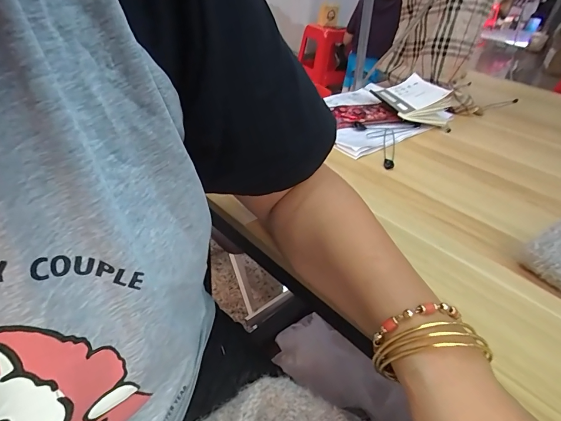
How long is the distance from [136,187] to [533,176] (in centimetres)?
56.4

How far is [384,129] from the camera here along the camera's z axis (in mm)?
591

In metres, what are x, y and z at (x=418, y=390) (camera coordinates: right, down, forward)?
(0.070, 0.091, 0.173)

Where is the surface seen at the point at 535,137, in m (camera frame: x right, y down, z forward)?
(0.481, -0.138, 0.644)

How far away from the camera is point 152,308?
0.183 m

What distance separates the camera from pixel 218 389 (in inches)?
12.17

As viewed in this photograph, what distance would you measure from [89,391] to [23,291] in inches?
2.75

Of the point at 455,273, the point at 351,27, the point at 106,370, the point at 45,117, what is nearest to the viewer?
the point at 45,117

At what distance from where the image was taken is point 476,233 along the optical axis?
39.1 cm

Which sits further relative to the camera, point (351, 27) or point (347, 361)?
point (351, 27)

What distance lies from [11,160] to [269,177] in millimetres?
164

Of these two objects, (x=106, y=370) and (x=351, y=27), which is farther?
(x=351, y=27)

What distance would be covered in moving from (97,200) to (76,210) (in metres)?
0.010

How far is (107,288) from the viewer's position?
6.56 inches

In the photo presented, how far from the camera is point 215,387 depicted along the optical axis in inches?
12.22

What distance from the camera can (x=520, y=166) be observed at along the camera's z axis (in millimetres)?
527

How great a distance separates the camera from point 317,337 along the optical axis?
3.074ft

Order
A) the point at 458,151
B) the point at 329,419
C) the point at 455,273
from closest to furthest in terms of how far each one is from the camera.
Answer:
the point at 329,419 < the point at 455,273 < the point at 458,151

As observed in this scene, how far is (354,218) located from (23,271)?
205mm

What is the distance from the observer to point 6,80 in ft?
0.408

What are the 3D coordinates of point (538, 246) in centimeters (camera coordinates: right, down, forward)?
(24.7, 3.4, 32.8)

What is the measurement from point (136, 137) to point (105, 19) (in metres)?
0.051
